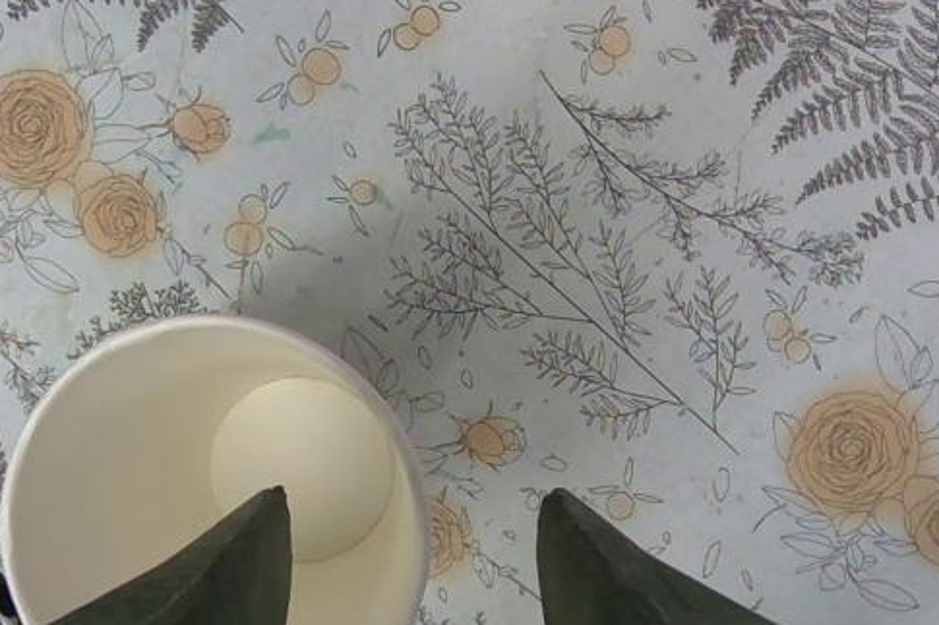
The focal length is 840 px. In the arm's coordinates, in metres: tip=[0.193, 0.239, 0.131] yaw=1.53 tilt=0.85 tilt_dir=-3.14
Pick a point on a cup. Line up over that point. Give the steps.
Cup: pixel (109, 502)
Where the gripper would land: (437, 450)
Offset right in the picture ≈ -0.076 m
Offset up in the picture ≈ -0.005 m
Picture right, in the arm's axes = (cos(yaw), sin(yaw)) = (cos(1.53), sin(1.53)) = (0.041, 0.999)
Picture up, in the arm's axes = (-sin(yaw), cos(yaw)) = (-0.999, 0.041)
Move = offset right * picture right + offset up * picture up = -0.076 * (0.041, 0.999) + (-0.005) * (-0.999, 0.041) = (0.002, -0.076) m
New position = tip + move = (0.193, 0.239) + (0.002, -0.076) = (0.195, 0.163) m
Distance to move = sqrt(0.002^2 + (-0.076)^2) = 0.076 m
Lined up already (within 0.02 m)? 0.076 >= 0.02, so no
